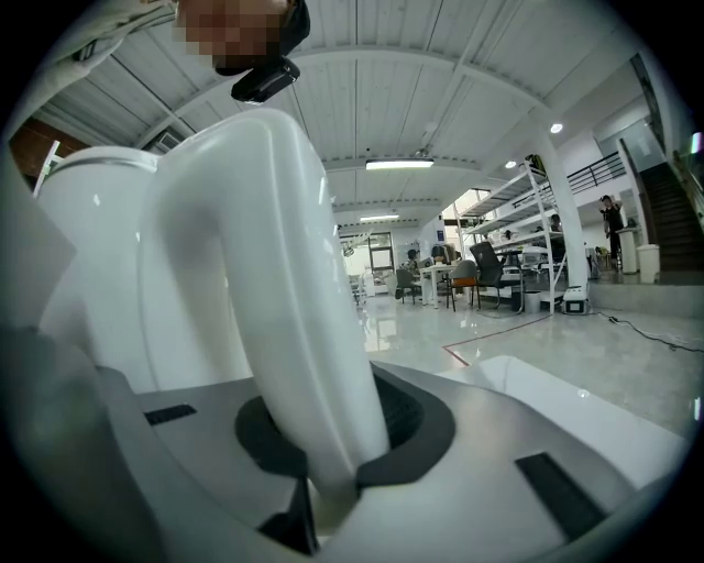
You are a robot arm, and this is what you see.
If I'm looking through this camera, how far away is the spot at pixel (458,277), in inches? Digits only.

90.4

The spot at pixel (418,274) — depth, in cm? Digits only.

351.9

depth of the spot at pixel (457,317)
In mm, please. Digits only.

2055

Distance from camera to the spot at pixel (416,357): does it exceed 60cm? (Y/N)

Y

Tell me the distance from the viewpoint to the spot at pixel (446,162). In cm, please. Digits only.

263.3

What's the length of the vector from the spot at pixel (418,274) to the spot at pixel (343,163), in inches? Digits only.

107.9

